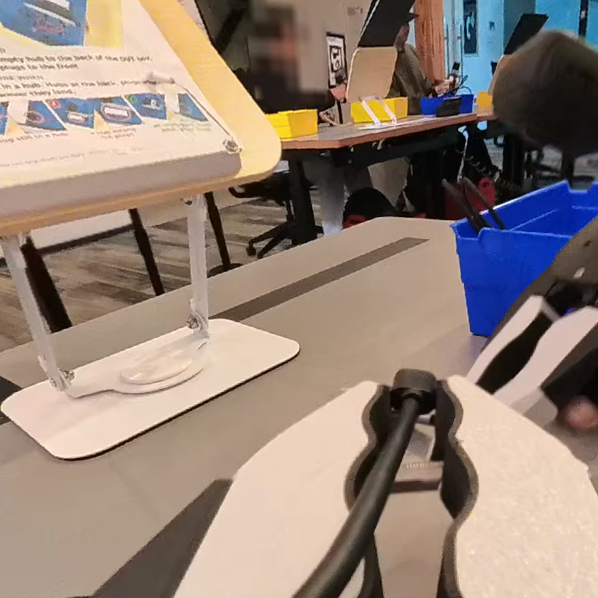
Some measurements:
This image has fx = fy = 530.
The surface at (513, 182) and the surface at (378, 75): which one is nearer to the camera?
surface at (378, 75)
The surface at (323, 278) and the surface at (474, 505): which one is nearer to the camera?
surface at (474, 505)
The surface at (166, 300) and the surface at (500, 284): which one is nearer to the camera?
surface at (500, 284)
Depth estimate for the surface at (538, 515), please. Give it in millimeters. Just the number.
73
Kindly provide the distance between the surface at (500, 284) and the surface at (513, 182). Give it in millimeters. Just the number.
4251
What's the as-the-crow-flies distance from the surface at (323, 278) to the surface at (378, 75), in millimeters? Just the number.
2463
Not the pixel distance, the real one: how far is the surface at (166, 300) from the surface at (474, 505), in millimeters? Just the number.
690
